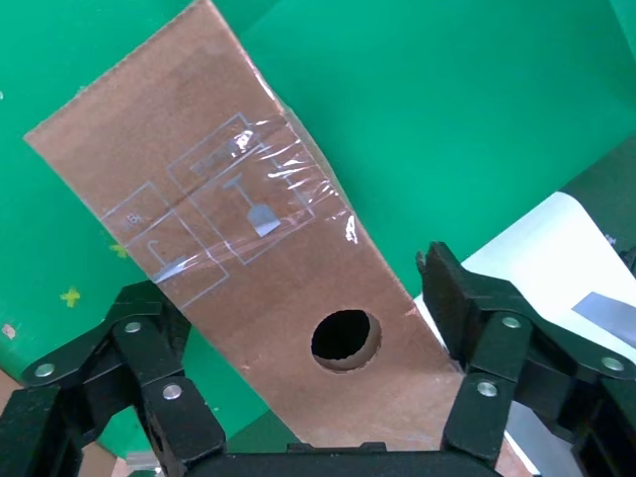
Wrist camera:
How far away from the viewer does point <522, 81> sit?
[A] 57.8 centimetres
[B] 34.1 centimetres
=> B
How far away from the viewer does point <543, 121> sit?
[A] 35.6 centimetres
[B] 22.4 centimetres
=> A
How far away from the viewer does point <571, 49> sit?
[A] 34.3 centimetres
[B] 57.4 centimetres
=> A
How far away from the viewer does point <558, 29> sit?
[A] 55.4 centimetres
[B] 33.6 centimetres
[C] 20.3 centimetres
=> B
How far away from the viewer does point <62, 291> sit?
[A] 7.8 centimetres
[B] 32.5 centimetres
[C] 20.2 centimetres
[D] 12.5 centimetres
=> B
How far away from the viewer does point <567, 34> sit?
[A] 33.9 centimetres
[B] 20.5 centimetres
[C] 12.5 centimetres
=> A
